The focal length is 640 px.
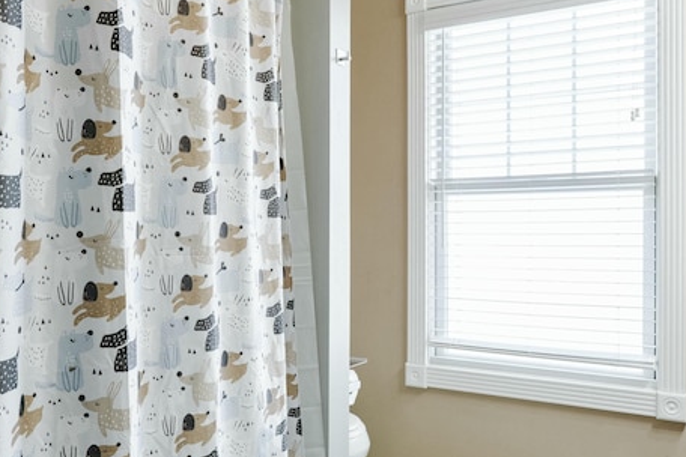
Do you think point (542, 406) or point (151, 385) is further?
point (542, 406)

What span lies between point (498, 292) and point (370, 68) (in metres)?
1.18

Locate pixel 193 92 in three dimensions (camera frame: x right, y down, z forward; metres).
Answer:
(-0.30, -0.28, 1.29)

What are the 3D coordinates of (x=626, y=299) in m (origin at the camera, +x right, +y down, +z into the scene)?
(1.07, 0.27, 2.40)

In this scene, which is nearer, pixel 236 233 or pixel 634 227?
pixel 236 233

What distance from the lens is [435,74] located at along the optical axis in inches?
111

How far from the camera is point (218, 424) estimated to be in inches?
52.9

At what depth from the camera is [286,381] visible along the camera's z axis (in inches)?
63.8

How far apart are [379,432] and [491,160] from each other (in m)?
1.34

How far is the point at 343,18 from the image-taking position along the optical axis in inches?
69.8

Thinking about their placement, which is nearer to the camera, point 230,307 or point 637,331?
point 230,307

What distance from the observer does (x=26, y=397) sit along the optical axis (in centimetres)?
102

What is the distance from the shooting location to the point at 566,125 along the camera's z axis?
99.6 inches

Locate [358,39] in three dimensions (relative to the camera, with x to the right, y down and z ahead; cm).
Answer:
(7, -89, 301)

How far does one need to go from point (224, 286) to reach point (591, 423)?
173 cm

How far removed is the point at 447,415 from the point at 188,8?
208 centimetres

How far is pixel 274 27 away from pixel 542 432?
1.91 meters

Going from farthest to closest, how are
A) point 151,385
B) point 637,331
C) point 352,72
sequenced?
point 352,72
point 637,331
point 151,385

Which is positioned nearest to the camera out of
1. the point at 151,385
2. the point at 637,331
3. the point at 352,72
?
the point at 151,385

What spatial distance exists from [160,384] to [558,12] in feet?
6.98

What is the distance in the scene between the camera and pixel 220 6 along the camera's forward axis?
1.43m

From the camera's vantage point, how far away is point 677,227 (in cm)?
230

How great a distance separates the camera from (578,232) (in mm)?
2502
